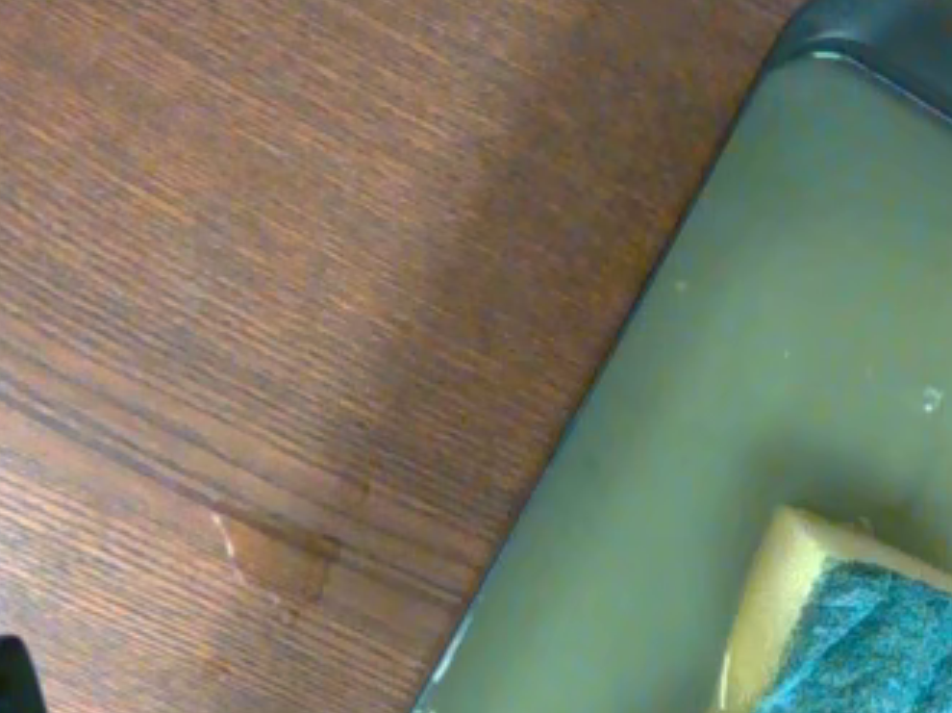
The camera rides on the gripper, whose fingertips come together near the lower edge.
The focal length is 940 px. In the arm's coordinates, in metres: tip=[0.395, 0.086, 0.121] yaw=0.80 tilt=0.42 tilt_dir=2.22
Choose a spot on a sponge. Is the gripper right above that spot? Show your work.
Sponge: pixel (858, 627)
Spot straight below the gripper: (470, 469)
Offset right in the picture ≈ 0.084 m
Offset up in the picture ≈ -0.031 m
Picture right, in the arm's axes = (cos(yaw), sin(yaw)) = (cos(0.80), sin(0.80)) = (0.697, 0.717)
Picture up, in the arm's axes = (-sin(yaw), cos(yaw)) = (-0.717, 0.697)
Move = offset right · picture right + offset up · picture up = 0.084 · (0.697, 0.717) + (-0.031) · (-0.717, 0.697) = (0.081, 0.039) m
New position = tip + move = (0.395, 0.086) + (0.081, 0.039) = (0.476, 0.125) m
Distance to move = √(0.081² + 0.039²) = 0.090 m
Lined up (within 0.02 m)? 0.090 ≥ 0.02, so no
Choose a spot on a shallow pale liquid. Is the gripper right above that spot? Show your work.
Shallow pale liquid: pixel (921, 362)
Spot straight below the gripper: (470, 469)
Offset right in the picture ≈ 0.111 m
Offset up in the picture ≈ 0.027 m
Picture right, in the arm's axes = (cos(yaw), sin(yaw)) = (cos(0.80), sin(0.80)) = (0.697, 0.717)
Picture up, in the arm's axes = (-sin(yaw), cos(yaw)) = (-0.717, 0.697)
Move = offset right · picture right + offset up · picture up = 0.111 · (0.697, 0.717) + 0.027 · (-0.717, 0.697) = (0.058, 0.098) m
New position = tip + move = (0.395, 0.086) + (0.058, 0.098) = (0.453, 0.184) m
Distance to move = √(0.058² + 0.098²) = 0.114 m
Lined up (within 0.02 m)? 0.114 ≥ 0.02, so no
